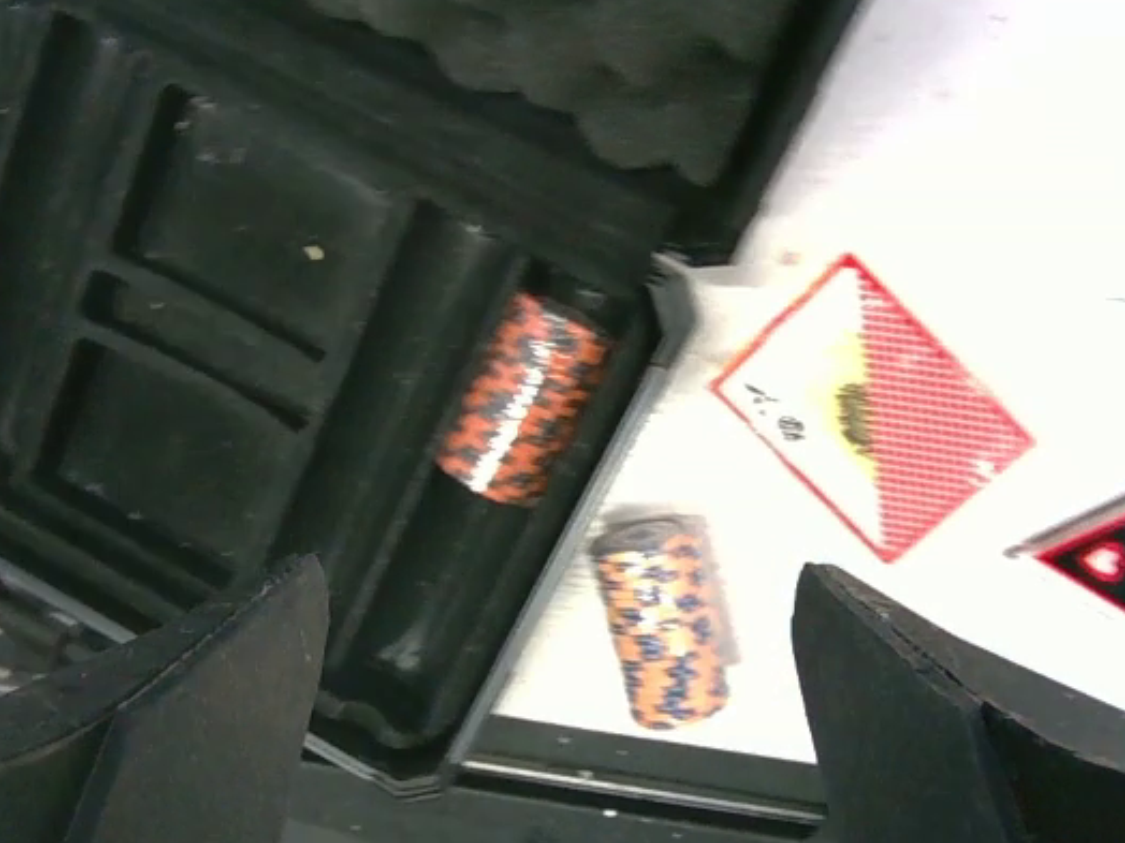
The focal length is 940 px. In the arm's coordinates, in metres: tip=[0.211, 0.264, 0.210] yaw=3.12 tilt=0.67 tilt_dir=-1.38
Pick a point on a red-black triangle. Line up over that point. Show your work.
Red-black triangle: at (1121, 556)
Going straight down, the gripper lands at: (647, 415)
Gap right in the picture ≈ 0.165 m
Gap up in the picture ≈ -0.052 m
Picture right, in the arm's axes = (cos(yaw), sin(yaw)) = (cos(3.12), sin(3.12)) = (-1.000, 0.022)
Picture up, in the arm's axes = (-sin(yaw), cos(yaw)) = (-0.022, -1.000)
Move = gap right * picture right + gap up * picture up = 0.165 * (-1.000, 0.022) + (-0.052) * (-0.022, -1.000) = (-0.164, 0.056) m
Target = tip + move = (0.211, 0.264) + (-0.164, 0.056) = (0.047, 0.320) m
Distance to move = sqrt((-0.164)^2 + 0.056^2) = 0.173 m
Lined up already (within 0.02 m)? 0.173 >= 0.02, so no
